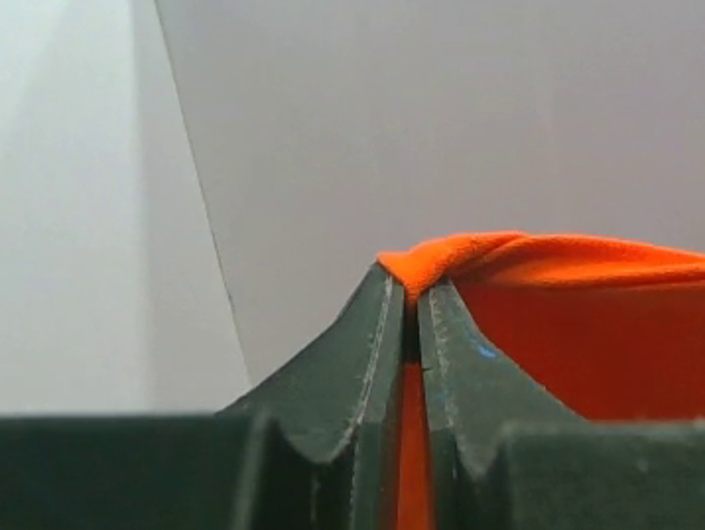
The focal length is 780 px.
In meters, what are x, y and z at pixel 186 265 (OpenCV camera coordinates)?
(-0.174, -0.002, 0.834)

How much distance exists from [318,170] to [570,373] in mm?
714

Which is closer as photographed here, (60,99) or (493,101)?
(60,99)

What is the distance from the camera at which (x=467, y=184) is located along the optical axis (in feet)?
2.688

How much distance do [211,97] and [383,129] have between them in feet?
0.626

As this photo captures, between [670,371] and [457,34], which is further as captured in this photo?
[457,34]

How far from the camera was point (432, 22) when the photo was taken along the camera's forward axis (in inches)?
30.69

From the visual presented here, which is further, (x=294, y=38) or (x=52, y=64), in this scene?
(x=294, y=38)

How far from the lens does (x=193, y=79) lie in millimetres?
841

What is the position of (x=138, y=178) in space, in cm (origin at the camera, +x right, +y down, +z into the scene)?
(-20.8, -8.6, 77.1)

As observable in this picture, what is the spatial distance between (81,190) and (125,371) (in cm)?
16.4

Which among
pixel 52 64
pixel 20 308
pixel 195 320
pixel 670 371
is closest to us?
pixel 670 371

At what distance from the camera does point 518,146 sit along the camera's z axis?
0.798 metres

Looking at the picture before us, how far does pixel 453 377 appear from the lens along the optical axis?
0.092m

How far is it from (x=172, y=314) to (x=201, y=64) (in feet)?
0.880

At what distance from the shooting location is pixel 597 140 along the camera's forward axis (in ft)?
2.564

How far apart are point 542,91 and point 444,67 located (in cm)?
10.6

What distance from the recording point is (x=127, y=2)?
30.94 inches

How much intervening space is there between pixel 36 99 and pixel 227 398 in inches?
15.36

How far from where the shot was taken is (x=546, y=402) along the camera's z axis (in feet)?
0.266

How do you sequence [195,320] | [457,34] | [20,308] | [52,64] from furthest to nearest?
[195,320], [457,34], [52,64], [20,308]

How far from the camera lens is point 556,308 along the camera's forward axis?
0.459 ft

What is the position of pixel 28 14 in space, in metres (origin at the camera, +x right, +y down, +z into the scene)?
(-0.267, -0.207, 0.642)
